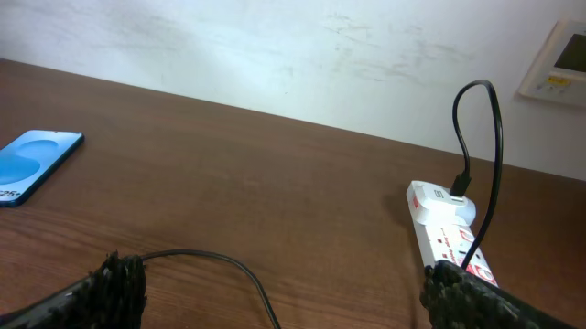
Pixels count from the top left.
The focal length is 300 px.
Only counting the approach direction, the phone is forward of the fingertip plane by twenty-eight centimetres.
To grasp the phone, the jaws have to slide left.
